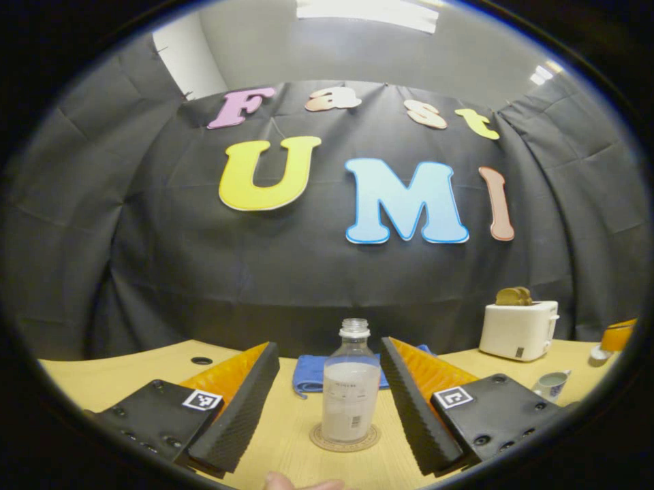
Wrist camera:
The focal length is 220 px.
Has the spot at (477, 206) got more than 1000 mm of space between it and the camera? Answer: No
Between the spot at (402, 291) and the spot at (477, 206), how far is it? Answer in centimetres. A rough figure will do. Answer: 43 cm
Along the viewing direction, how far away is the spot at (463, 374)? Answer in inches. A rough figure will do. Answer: 3 in
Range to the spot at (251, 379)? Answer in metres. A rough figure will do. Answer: 0.09 m
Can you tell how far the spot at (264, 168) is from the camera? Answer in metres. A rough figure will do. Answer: 0.66 m
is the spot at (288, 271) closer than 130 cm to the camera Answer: Yes
